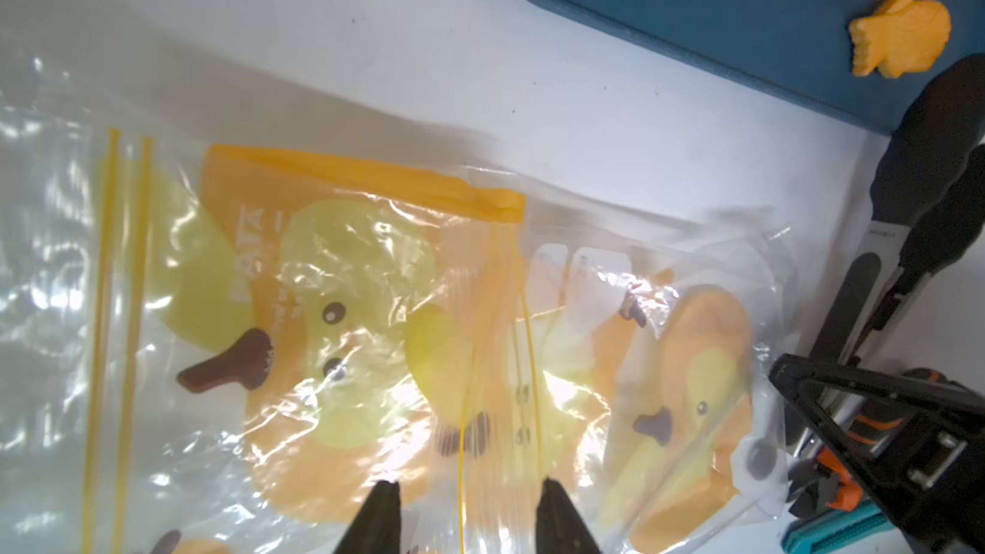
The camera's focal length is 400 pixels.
* **lateral gap from the jaws to the blue tray at (746, 10):** 5.3 in right
* **the blue tray at (746, 10) vert. offset from the gripper axis, wrist cam:** 4.1 in up
* **forward gap from the jaw tips along the gripper's axis to the blue tray at (746, 10):** 6.5 in
